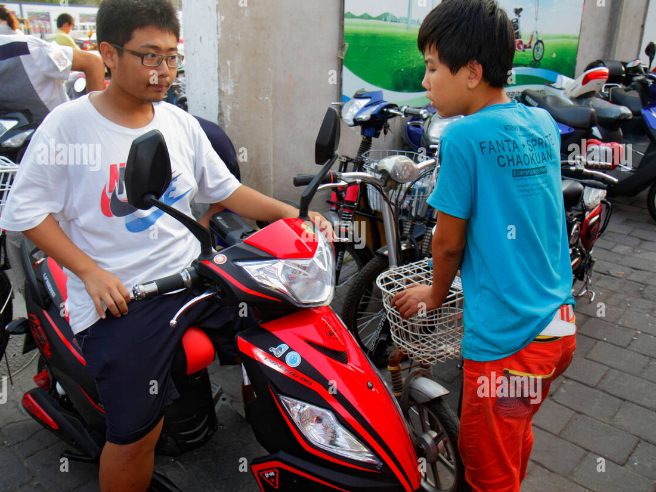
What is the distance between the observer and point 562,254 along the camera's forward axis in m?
1.73

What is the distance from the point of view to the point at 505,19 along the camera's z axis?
154cm

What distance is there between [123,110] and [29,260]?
3.23 feet

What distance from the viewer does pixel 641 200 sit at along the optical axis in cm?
697

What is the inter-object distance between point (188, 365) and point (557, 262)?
133cm

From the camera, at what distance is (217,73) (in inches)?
156

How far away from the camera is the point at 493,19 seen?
4.97 ft

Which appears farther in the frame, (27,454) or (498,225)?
(27,454)

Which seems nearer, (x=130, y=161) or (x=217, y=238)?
(x=130, y=161)

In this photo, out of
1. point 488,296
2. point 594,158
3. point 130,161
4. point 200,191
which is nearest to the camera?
point 130,161

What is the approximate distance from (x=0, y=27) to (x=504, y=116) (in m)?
9.70

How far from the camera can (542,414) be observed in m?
2.91

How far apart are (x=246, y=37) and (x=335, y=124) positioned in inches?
96.1

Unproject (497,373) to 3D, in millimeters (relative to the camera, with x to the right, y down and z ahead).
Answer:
(538, 406, 1643)

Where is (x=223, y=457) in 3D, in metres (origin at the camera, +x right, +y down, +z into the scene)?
(-0.51, 1.03, 2.51)

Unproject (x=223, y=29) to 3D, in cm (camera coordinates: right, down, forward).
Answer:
(-76, -158, 386)

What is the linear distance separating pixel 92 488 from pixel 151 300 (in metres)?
1.06

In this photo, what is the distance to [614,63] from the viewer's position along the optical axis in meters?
6.75

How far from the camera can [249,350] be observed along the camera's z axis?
5.58 feet

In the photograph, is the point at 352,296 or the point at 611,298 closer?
the point at 352,296

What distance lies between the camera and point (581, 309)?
13.4 feet

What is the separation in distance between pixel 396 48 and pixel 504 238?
4445 mm

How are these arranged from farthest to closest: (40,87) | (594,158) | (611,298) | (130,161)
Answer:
(594,158) → (611,298) → (40,87) → (130,161)
